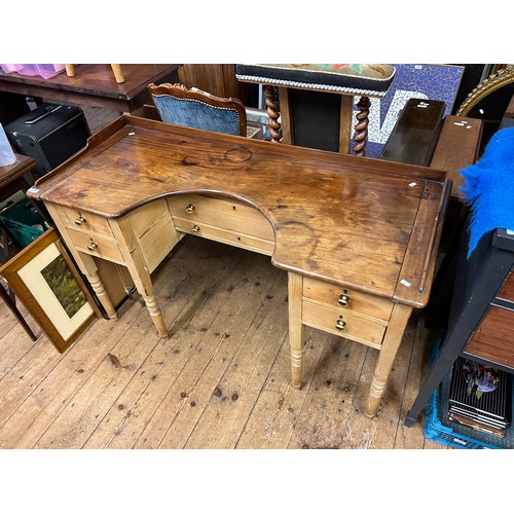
**Question:** Order the patterned stool top and the black amplifier by distance to the camera: which is closest?
**Answer:** the patterned stool top

**Question:** Could you tell me whether the black amplifier would fit into a gap 0.2 metres wide? (Y/N)
**Answer:** N

**Question:** What size is the patterned stool top along its longest edge?
**Answer:** 0.59 metres

